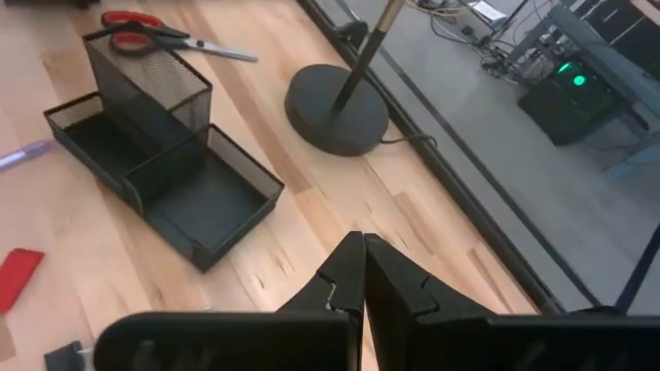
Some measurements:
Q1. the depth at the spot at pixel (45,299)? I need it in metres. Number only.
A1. 0.263

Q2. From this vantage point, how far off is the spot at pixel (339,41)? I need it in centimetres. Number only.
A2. 56.8

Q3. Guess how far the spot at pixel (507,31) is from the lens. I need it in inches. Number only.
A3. 112.3

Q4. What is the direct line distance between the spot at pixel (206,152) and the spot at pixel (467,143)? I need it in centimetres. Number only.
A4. 196.7

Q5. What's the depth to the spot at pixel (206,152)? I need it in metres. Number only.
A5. 0.369

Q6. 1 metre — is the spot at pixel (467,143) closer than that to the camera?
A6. No.

